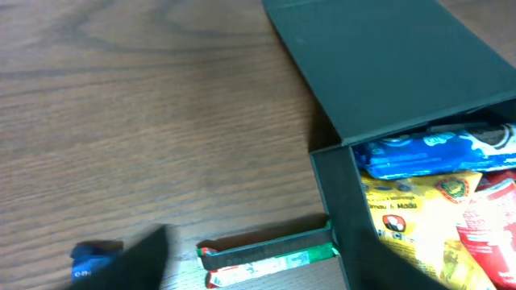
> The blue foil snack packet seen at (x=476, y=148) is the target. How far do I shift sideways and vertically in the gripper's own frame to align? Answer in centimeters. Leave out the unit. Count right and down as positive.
18.6, 2.8
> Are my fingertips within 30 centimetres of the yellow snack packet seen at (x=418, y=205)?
yep
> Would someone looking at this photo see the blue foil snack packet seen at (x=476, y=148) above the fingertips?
yep
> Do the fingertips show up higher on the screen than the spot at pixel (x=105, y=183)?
nope
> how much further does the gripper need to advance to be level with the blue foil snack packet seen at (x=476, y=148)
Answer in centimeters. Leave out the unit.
12.8
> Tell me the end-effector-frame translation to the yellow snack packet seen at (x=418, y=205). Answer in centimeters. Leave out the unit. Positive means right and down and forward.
12.7, 6.2, 9.5
